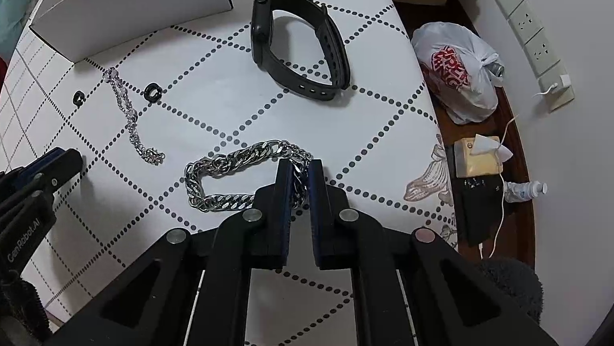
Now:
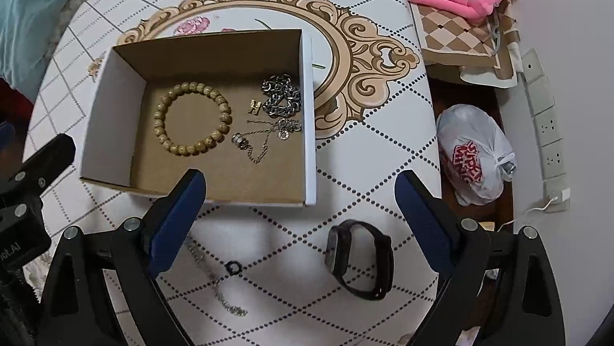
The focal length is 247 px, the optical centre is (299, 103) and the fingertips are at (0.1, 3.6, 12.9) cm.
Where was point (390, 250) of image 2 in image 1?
[329, 20]
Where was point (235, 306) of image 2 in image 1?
[150, 149]
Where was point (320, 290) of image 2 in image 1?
[254, 101]
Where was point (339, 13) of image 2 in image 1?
out of view
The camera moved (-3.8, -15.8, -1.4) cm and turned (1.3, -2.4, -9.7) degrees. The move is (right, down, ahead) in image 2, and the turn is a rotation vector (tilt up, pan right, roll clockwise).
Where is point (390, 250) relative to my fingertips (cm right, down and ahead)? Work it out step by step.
Same point in image 1: (329, 20)
Lens distortion: too large to triangulate
Depth: about 15.8 cm
Right of the camera: about 7.1 cm
Down from the camera: about 11.4 cm
Offset = (right, down, depth) - fingertips = (7.1, 11.4, 15.8) - (0.1, 3.6, 12.9) = (7.0, 7.8, 2.9) cm
Between the fingers? no
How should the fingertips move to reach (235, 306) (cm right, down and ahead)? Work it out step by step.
Same point in image 1: (150, 149)
Lens distortion: too large to triangulate
Depth: about 15.4 cm
Right of the camera: about -5.5 cm
Down from the camera: about 17.5 cm
Offset = (right, down, depth) - fingertips = (-5.5, 17.5, 15.4) - (0.1, 3.6, 12.9) = (-5.6, 13.9, 2.5) cm
Between the fingers? no
